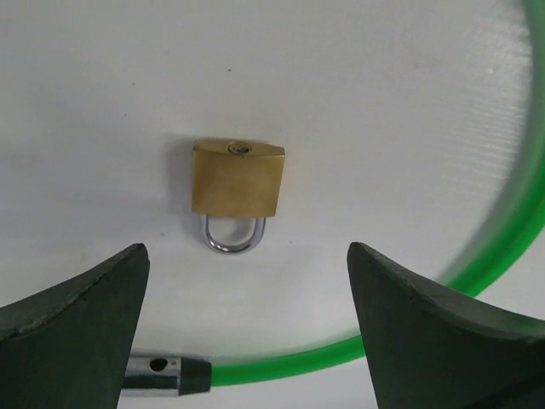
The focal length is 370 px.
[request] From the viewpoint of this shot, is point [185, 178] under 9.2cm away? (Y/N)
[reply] N
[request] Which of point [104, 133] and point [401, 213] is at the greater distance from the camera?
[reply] point [401, 213]
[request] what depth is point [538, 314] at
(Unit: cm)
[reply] 24.1
